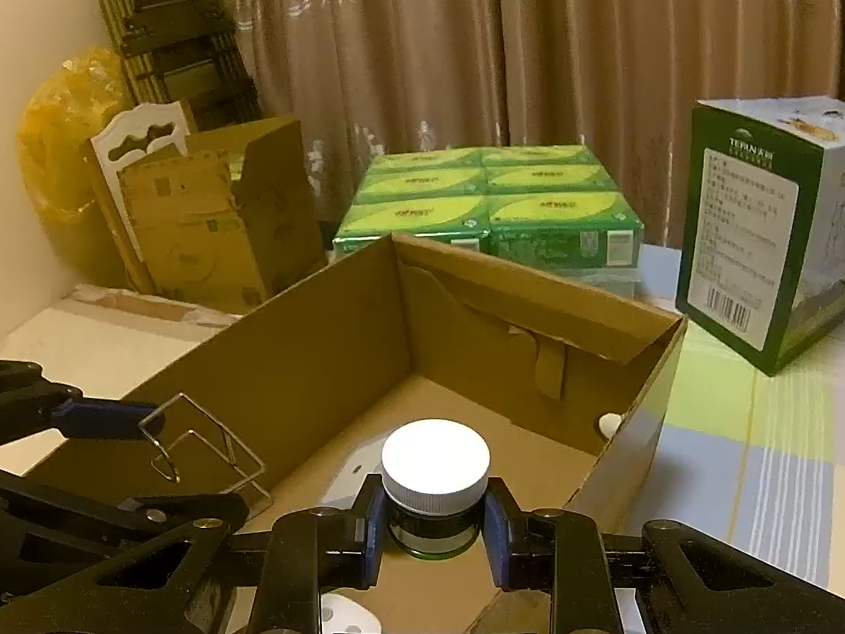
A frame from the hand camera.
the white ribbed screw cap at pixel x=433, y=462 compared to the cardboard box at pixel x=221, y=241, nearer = white ribbed screw cap
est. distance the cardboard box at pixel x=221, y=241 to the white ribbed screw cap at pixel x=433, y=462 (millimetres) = 1073
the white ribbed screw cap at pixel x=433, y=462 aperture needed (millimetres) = 26
